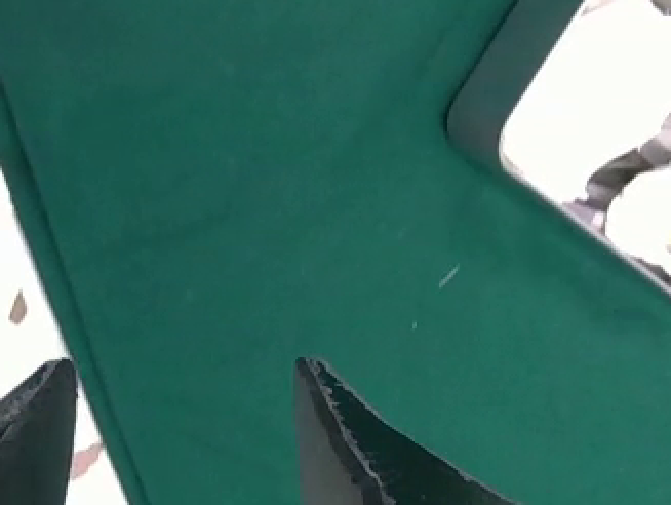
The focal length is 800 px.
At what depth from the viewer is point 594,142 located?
299 mm

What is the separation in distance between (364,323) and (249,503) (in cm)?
9.0

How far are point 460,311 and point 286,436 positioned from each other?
8.8 centimetres

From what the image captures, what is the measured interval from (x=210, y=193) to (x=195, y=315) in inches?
1.77

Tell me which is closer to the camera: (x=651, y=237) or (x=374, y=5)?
(x=374, y=5)

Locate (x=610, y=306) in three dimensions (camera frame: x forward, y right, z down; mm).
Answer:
(384, 124, 25)

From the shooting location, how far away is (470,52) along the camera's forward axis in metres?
0.287

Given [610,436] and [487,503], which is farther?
[610,436]

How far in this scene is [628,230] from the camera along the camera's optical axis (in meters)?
0.342

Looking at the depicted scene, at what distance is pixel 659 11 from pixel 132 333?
0.673ft

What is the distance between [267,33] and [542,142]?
0.347 ft

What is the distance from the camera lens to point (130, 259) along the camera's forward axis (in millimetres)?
256

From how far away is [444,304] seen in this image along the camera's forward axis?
0.332 meters

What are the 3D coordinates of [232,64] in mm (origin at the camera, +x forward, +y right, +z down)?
(246, -32, -58)

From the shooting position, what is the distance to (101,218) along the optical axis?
0.804ft

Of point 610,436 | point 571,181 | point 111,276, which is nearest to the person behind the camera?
point 111,276

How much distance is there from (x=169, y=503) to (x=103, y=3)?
191 millimetres

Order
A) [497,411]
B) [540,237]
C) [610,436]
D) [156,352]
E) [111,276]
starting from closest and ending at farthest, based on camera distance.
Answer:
1. [111,276]
2. [156,352]
3. [540,237]
4. [497,411]
5. [610,436]

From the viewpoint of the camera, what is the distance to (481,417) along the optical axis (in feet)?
1.229

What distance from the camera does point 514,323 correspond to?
0.357 meters

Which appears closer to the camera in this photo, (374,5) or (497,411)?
(374,5)

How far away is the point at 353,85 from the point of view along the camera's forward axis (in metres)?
0.270

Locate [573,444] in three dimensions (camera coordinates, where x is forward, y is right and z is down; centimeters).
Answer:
(41.8, 11.7, 9.5)
